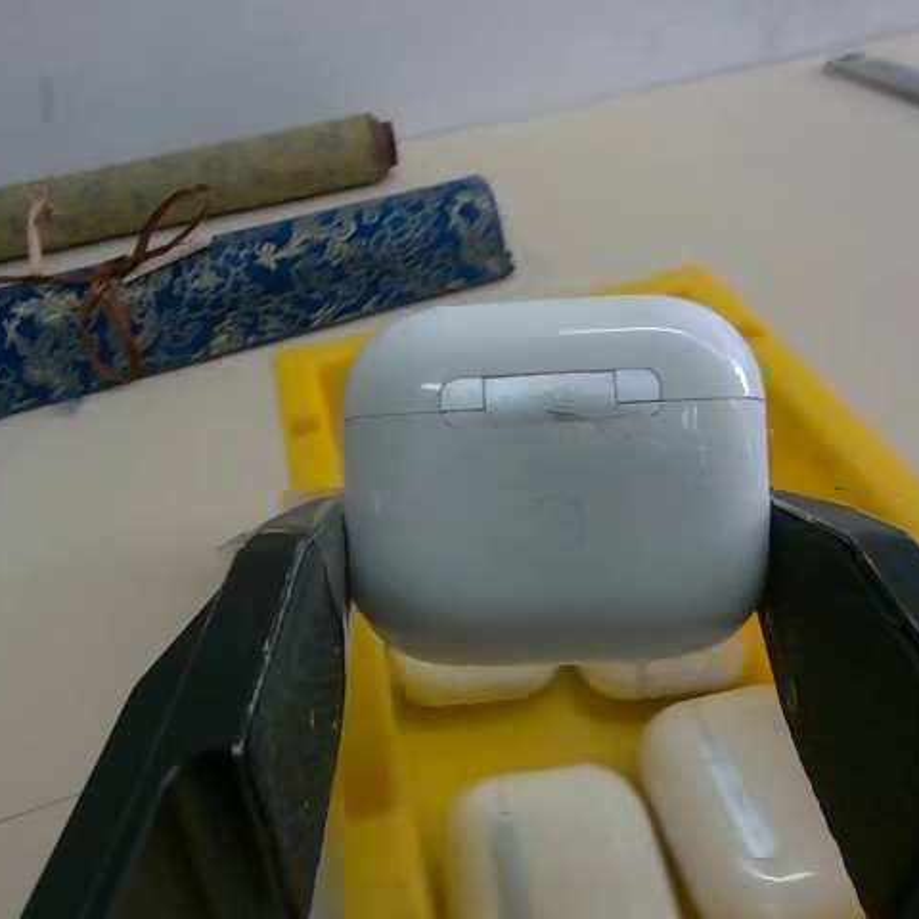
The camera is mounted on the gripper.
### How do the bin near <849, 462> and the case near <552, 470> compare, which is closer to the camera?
The case

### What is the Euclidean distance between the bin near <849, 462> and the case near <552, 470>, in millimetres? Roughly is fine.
Approximately 100 millimeters

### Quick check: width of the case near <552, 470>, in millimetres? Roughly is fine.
Approximately 51 millimeters

